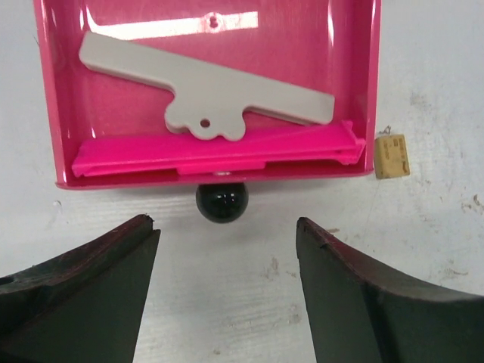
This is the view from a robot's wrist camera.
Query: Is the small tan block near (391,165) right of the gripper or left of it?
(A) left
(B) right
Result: B
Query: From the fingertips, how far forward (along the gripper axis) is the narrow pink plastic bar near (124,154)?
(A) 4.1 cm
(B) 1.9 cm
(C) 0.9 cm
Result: A
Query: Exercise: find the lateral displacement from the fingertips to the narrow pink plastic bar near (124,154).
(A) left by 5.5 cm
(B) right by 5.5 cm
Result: A
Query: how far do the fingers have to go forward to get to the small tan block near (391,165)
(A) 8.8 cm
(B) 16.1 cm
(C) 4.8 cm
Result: A
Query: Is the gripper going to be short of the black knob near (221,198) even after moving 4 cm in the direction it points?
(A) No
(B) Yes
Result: A
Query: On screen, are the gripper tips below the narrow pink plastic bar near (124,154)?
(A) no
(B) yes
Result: B
